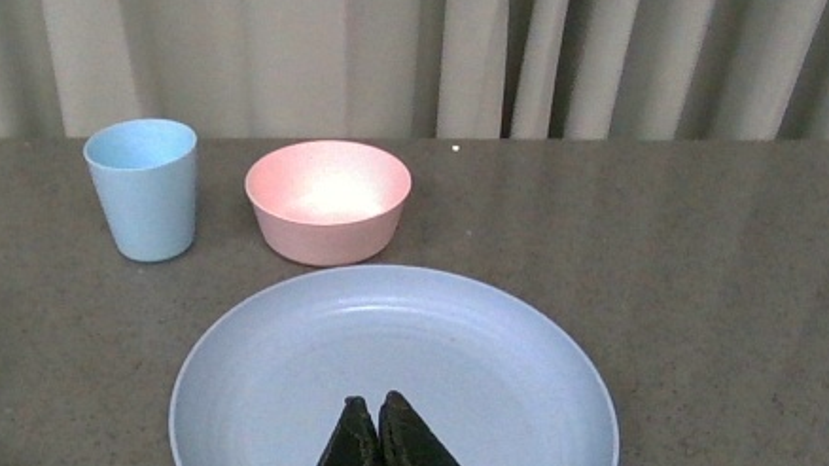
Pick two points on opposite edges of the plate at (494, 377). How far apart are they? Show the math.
True span ≈ 22.5 cm
Opposite edges: (169, 416), (614, 413)
Apparent span = √((614 - 169)² + (416 - 413)²) = 445 px
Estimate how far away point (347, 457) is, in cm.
8.4
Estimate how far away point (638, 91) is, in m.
0.70
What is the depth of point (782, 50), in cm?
65.7
